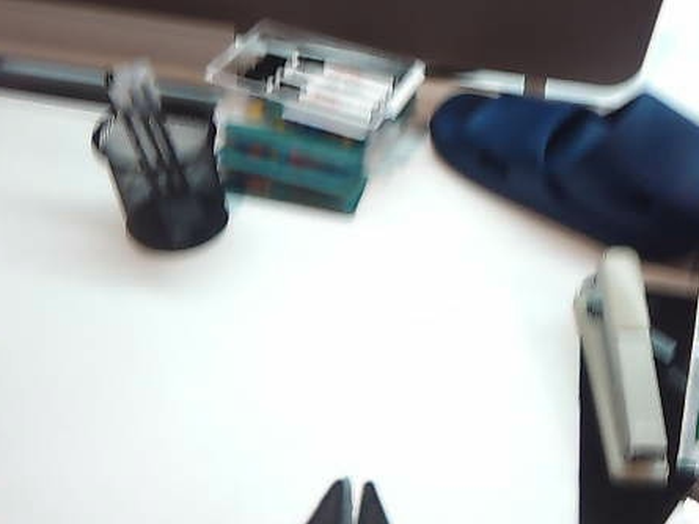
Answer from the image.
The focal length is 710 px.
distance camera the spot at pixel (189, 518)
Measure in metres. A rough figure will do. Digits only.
0.45
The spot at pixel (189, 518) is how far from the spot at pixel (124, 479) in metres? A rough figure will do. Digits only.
0.05
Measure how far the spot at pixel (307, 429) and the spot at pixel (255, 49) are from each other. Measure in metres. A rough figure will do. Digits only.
0.37
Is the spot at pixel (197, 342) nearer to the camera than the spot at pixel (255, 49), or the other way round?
spot at pixel (197, 342)
